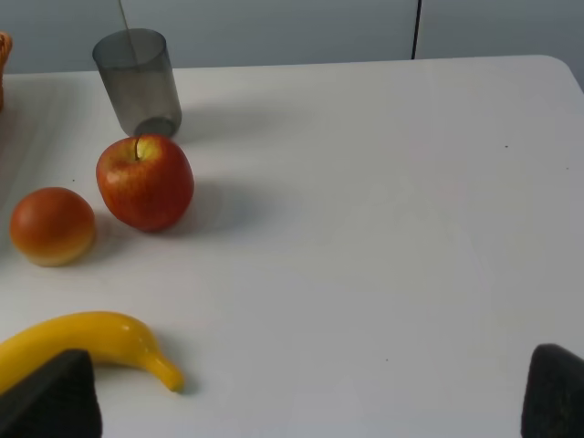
Q1. Is the gripper going to be short of the red apple at pixel (144, 181) even after moving 61 cm in the direction it points?
A1. no

Q2. how much left or right till im lined up with the yellow banana at pixel (87, 342)
Use centimetres. Use signs: + is left.
A2. 14.1

Q3. How far forward must the end effector still travel before its fingertips draw even with the small round orange-red fruit at pixel (51, 225)? Use centimetres.
A3. 30.0

Q4. By how much, and which way, is the red apple at pixel (144, 181) off to the side of the gripper? Use centimetres. Count left as positive.
A4. 11.9

Q5. By how much, and which way, is the small round orange-red fruit at pixel (51, 225) off to the side of the gripper? Use centimetres. Use signs: + is left.
A5. 18.9

